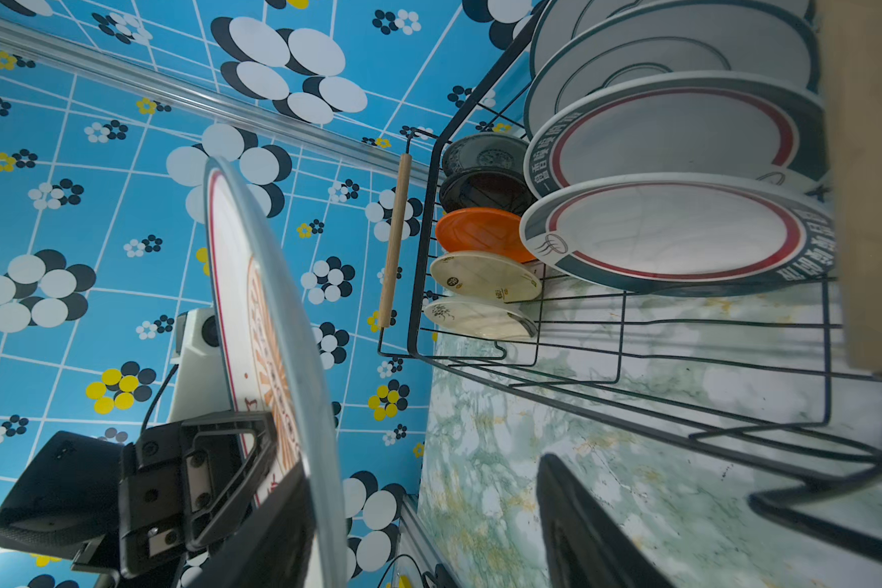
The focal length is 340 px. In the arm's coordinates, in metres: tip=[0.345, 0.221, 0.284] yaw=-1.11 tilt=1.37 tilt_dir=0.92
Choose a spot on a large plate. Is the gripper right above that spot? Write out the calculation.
Large plate: at (699, 31)
Spot straight below the gripper: (863, 492)
Error right in the picture ≈ 0.086 m, ignoring height (the point only appears left of the landing spot because of the viewpoint)
Error up in the picture ≈ 0.207 m
Picture right, in the arm's axes = (cos(yaw), sin(yaw)) = (cos(-1.11), sin(-1.11)) = (0.445, -0.896)
Picture up, in the arm's axes = (-sin(yaw), cos(yaw)) = (0.896, 0.445)
Move = error right * picture right + error up * picture up = 0.086 * (0.445, -0.896) + 0.207 * (0.896, 0.445) = (0.224, 0.015) m
New position = tip + move = (0.345, 0.221) + (0.224, 0.015) = (0.569, 0.236) m
Distance to move = sqrt(0.224^2 + 0.015^2) = 0.225 m
Lined up (within 0.02 m)? 0.225 >= 0.02, so no
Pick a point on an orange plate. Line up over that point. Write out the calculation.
Orange plate: at (474, 229)
Spot straight below the gripper: (863, 492)
Error right in the picture ≈ -0.184 m
Error up in the picture ≈ 0.301 m
Picture right, in the arm's axes = (cos(yaw), sin(yaw)) = (cos(-1.11), sin(-1.11)) = (0.445, -0.896)
Picture up, in the arm's axes = (-sin(yaw), cos(yaw)) = (0.896, 0.445)
Move = error right * picture right + error up * picture up = -0.184 * (0.445, -0.896) + 0.301 * (0.896, 0.445) = (0.188, 0.299) m
New position = tip + move = (0.345, 0.221) + (0.188, 0.299) = (0.533, 0.520) m
Distance to move = sqrt(0.188^2 + 0.299^2) = 0.353 m
Lined up to begin with (within 0.02 m)? 0.353 >= 0.02, so no
